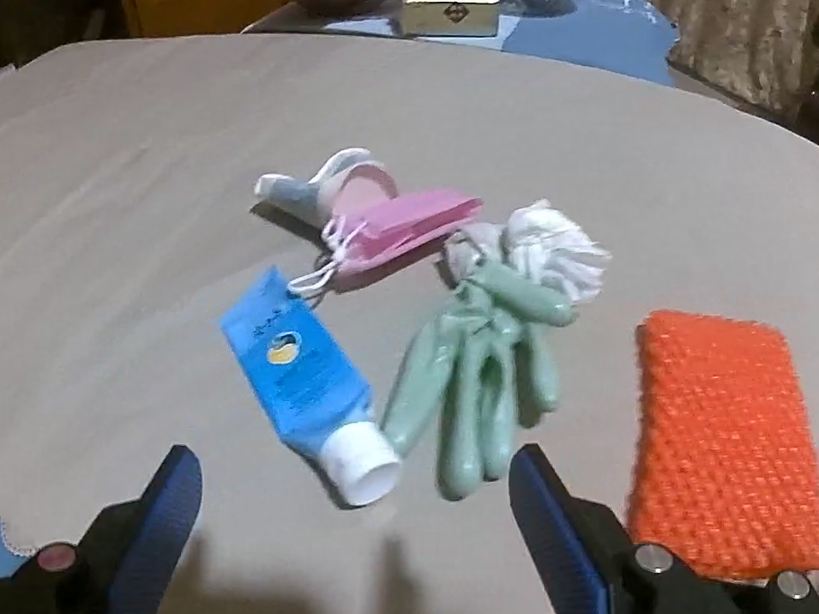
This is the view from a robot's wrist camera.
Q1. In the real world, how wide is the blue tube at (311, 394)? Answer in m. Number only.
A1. 0.047

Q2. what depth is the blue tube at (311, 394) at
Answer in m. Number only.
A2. 0.238

